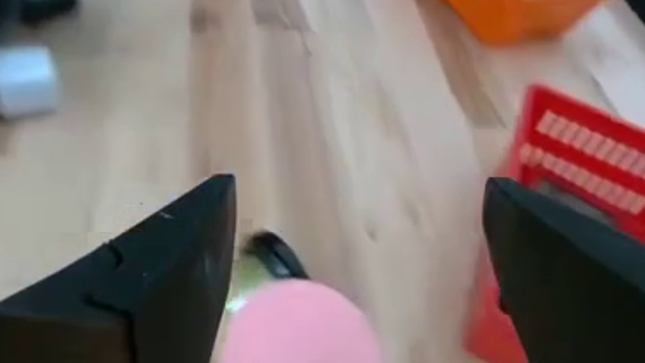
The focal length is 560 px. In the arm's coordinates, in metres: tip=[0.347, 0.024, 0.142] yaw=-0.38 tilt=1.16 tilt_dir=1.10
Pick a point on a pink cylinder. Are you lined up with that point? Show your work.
Pink cylinder: pixel (300, 343)
Where the gripper would land if it went straight down: (303, 325)
Gap right in the picture: about -0.001 m
Gap up in the picture: about -0.006 m
Picture right, in the arm's axes = (cos(yaw), sin(yaw)) = (cos(-0.38), sin(-0.38)) = (0.929, -0.371)
Picture up, in the arm's axes = (-sin(yaw), cos(yaw)) = (0.371, 0.929)
Move = gap right * picture right + gap up * picture up = -0.001 * (0.929, -0.371) + (-0.006) * (0.371, 0.929) = (-0.003, -0.005) m
Target = tip + move = (0.347, 0.024) + (-0.003, -0.005) = (0.344, 0.019) m
Distance to move = sqrt((-0.003)^2 + (-0.005)^2) = 0.006 m
Lined up (within 0.02 m)? 0.006 < 0.02, so yes
